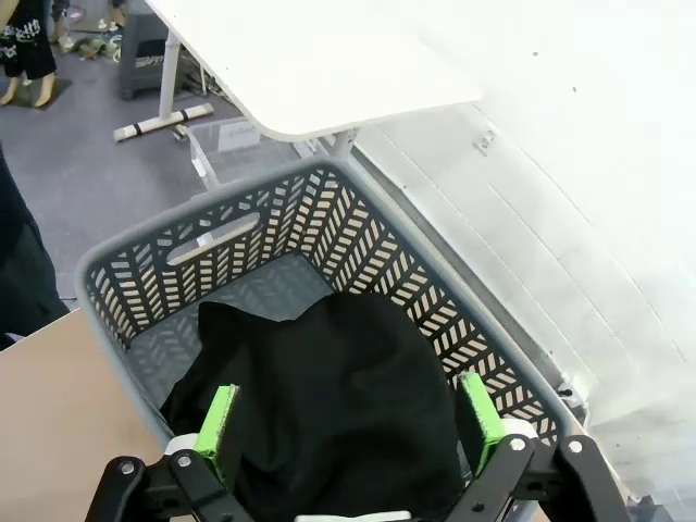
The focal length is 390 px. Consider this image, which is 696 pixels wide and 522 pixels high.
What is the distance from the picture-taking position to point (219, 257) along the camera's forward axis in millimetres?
312

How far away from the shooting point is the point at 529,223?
54.44 inches

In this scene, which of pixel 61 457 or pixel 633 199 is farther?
pixel 633 199

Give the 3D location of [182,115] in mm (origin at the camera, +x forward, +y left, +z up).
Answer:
(1636, 757, 679)

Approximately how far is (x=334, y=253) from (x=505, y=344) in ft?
0.57

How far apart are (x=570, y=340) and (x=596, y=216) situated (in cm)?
54.6

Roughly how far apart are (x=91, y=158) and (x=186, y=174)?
0.45 m

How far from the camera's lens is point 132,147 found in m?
1.48

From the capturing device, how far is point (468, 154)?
1.46 m

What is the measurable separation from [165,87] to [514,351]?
167.5 centimetres

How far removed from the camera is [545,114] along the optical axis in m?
1.15

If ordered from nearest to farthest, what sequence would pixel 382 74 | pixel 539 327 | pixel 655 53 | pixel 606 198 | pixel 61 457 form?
pixel 61 457
pixel 382 74
pixel 655 53
pixel 606 198
pixel 539 327

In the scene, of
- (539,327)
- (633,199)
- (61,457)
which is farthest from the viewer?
(539,327)

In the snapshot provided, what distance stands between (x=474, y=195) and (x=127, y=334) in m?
1.46

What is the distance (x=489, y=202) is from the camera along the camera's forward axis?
148.1 cm

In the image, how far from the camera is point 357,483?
0.598 ft

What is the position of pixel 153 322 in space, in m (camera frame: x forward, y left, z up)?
(0.306, 0.163, -0.052)

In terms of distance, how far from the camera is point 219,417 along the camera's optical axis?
116mm

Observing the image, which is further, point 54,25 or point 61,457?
point 54,25

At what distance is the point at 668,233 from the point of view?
96.8 cm

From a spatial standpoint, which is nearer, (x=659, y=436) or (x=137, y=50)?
(x=659, y=436)

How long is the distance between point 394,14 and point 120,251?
1586 millimetres

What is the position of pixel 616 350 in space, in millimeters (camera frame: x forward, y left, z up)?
(1259, -1065, -349)
